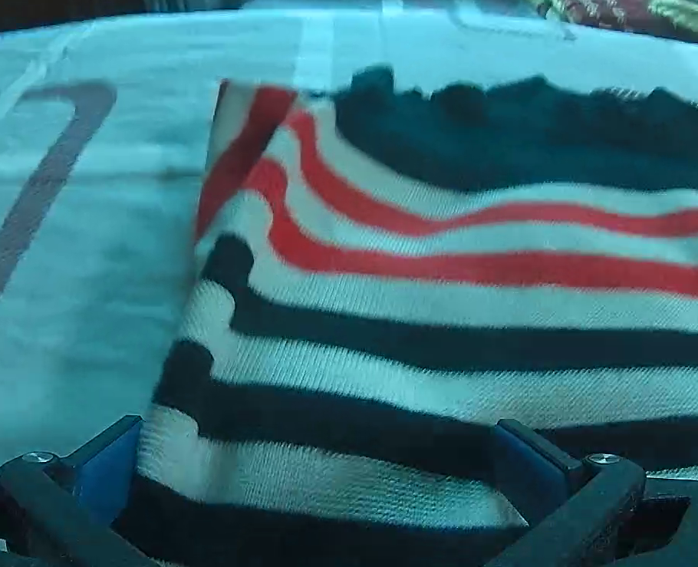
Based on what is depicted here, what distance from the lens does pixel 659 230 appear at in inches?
8.11

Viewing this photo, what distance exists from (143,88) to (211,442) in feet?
0.932

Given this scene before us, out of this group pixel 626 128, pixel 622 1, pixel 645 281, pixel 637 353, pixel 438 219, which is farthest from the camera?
pixel 622 1

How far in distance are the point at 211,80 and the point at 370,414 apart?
279mm

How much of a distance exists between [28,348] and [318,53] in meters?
0.277

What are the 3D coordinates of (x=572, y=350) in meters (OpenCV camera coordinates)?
(0.068, 0.020, 0.165)

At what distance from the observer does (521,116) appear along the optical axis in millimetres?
293

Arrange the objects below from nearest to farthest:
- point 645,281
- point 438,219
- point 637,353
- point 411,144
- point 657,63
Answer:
point 637,353
point 645,281
point 438,219
point 411,144
point 657,63

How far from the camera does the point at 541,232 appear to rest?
0.203m

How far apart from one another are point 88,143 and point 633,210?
285 millimetres

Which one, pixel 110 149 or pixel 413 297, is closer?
pixel 413 297

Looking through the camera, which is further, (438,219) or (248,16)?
(248,16)

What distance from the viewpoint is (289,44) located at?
39.1 cm

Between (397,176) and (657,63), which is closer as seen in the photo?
(397,176)

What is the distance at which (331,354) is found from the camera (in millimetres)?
162

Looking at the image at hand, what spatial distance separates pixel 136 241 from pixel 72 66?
23.2 cm

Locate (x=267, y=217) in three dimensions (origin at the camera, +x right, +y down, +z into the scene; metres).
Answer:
(-0.028, -0.022, 0.194)

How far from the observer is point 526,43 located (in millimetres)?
406

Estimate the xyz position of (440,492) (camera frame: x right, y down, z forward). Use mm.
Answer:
(23, 51, 134)

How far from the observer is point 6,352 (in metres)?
0.198

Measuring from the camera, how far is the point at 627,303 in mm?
176

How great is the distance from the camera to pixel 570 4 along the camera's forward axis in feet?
3.815

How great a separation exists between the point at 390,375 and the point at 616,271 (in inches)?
3.61
